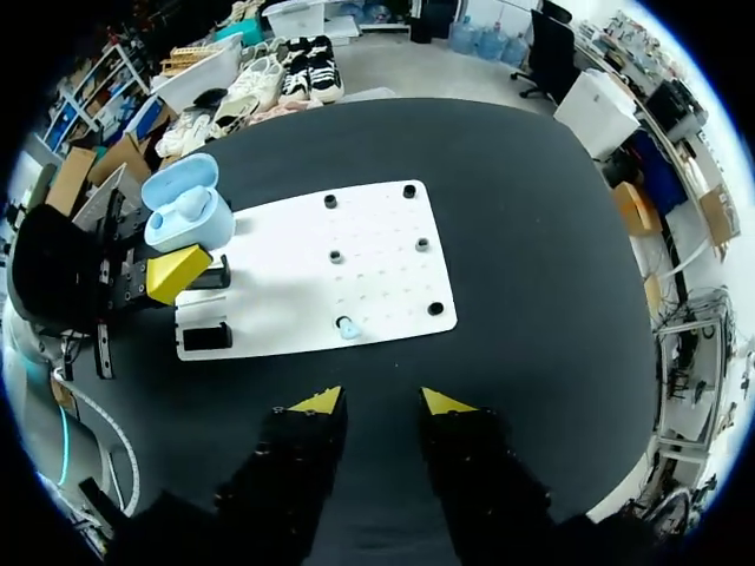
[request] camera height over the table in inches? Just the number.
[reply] 8.8
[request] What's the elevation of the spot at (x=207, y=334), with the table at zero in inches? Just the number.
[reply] 1.2
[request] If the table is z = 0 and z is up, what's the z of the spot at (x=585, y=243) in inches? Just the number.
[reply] 0.0
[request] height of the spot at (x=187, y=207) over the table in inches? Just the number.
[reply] 6.0
